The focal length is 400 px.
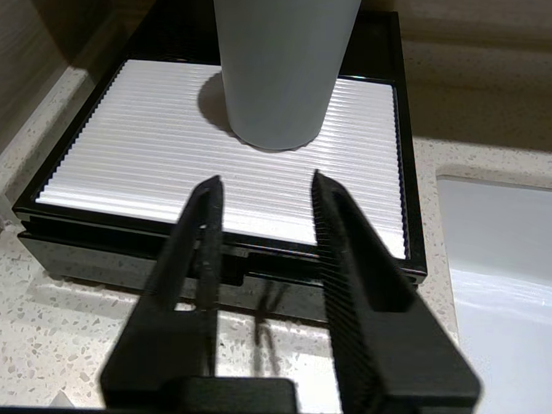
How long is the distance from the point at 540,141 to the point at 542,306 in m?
0.167

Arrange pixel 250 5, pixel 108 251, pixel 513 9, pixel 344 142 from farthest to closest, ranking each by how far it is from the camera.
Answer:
pixel 513 9, pixel 344 142, pixel 108 251, pixel 250 5

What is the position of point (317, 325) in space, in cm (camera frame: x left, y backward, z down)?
(-2.4, -24.3, 7.1)

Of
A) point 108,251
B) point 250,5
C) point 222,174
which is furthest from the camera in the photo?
point 222,174

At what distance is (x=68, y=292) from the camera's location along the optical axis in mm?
243

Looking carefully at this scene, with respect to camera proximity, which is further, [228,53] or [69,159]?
[69,159]

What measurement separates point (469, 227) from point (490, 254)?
4.6 cm

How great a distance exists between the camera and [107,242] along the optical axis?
0.660ft

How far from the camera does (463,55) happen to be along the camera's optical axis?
37.6cm

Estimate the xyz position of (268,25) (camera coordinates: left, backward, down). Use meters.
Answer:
(0.004, -0.176, -0.080)

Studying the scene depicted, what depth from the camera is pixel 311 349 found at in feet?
0.769

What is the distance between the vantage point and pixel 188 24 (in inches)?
11.69

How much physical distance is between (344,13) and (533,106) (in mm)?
283

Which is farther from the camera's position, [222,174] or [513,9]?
[513,9]

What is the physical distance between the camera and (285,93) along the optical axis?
205 millimetres

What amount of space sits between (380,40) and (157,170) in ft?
0.706

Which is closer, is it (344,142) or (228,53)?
(228,53)

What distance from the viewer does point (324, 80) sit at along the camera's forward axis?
0.208m

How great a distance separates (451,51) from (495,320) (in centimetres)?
25.4

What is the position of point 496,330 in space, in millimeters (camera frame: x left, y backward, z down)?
(-206, -395, 116)

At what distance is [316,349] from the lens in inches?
9.24

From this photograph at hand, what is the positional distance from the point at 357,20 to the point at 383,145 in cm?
15.5

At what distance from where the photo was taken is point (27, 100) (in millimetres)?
276
